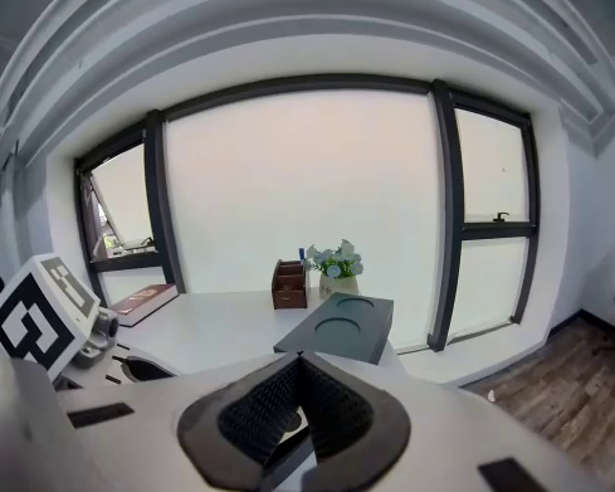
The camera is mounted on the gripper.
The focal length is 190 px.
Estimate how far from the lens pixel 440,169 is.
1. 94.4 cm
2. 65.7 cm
1
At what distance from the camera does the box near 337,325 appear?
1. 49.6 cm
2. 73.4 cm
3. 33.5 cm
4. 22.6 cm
3
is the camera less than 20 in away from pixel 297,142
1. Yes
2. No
2
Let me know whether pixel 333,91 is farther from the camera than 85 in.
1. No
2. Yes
1
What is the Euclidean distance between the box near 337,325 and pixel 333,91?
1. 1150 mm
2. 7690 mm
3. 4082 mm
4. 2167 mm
1
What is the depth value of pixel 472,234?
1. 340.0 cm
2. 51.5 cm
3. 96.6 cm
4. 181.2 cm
3
